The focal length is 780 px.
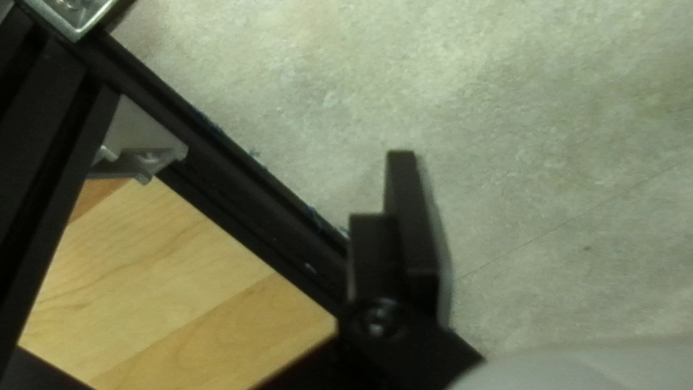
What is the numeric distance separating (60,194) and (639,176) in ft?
0.664

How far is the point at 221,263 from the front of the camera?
318 mm

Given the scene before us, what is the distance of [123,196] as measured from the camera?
0.293 m

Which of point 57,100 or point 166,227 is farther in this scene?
point 166,227

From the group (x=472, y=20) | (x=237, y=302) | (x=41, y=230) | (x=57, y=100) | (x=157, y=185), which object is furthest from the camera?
(x=237, y=302)

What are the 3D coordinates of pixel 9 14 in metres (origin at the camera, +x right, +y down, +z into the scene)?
(-0.093, -0.050, 0.210)

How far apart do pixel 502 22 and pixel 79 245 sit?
0.184m

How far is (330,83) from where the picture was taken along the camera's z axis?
259 mm

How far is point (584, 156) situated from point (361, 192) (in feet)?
0.267

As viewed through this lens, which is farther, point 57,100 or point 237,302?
point 237,302

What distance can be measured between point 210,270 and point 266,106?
0.289 feet

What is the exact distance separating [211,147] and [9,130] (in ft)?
0.261

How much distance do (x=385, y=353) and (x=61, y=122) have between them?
5.58 inches

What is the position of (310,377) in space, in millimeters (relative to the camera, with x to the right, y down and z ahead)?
(-5, 24, 106)

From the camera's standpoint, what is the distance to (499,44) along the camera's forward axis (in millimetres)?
251

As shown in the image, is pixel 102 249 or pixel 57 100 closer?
pixel 57 100

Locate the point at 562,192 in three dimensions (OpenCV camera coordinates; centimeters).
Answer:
(8.0, -0.1, 29.3)

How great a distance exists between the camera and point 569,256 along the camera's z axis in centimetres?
31.7

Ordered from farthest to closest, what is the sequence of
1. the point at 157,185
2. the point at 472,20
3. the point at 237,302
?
1. the point at 237,302
2. the point at 157,185
3. the point at 472,20

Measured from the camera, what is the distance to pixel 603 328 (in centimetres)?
34.7

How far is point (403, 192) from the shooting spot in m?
0.131

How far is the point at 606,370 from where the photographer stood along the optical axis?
8.0cm

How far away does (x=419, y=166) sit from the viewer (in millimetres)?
139
